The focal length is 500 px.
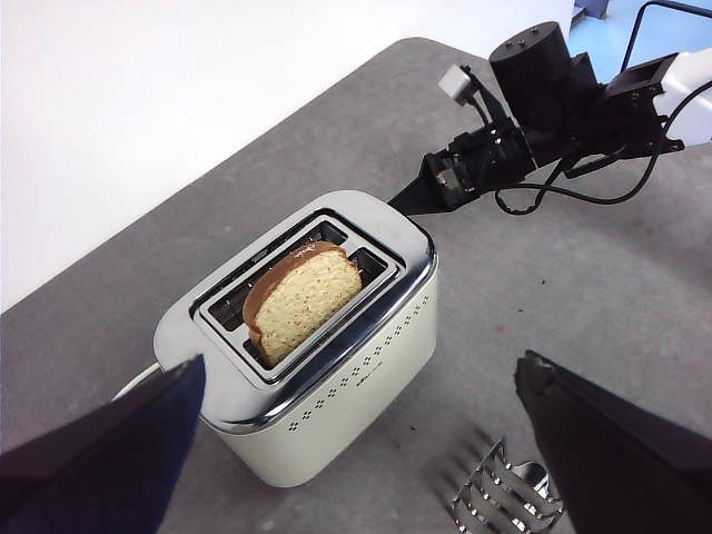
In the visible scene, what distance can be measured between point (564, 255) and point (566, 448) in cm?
59.5

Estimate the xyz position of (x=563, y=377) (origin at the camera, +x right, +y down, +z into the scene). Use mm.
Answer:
(44, 24, 112)

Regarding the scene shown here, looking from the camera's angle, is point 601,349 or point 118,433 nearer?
point 118,433

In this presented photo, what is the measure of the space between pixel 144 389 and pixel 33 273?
0.73 meters

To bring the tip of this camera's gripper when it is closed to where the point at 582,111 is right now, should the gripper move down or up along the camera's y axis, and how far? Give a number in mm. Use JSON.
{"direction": "up", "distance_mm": 171}

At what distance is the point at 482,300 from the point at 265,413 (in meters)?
0.34

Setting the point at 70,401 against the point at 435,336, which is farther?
the point at 70,401

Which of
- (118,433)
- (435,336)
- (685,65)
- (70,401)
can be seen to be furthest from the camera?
(70,401)

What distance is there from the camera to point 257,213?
762 mm

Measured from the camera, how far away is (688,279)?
2.019 ft

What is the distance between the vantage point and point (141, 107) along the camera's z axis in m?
0.70

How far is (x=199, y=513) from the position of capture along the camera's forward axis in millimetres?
511

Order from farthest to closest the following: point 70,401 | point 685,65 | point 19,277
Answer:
point 19,277 → point 70,401 → point 685,65

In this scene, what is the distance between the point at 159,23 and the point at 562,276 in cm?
60.9

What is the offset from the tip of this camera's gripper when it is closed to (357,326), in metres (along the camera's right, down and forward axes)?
(-0.006, 0.022, 0.283)

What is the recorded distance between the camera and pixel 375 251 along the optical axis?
46.2cm

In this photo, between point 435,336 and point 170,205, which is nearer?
point 435,336

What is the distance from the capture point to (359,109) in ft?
2.95

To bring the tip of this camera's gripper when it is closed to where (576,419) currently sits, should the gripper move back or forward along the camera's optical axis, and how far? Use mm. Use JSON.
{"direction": "back", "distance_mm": 30}

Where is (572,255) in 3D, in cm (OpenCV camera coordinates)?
(27.0, -1.6, 65.7)

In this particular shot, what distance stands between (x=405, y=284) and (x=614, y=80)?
10.52 inches

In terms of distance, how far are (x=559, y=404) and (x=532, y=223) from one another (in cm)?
62.6

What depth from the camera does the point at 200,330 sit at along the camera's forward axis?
1.411ft

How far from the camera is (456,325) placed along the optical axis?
0.61 meters

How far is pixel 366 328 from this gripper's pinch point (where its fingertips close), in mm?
283

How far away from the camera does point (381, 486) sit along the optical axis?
50.8 cm

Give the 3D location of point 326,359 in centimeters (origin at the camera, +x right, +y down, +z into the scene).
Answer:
(-3.0, 7.3, 40.0)
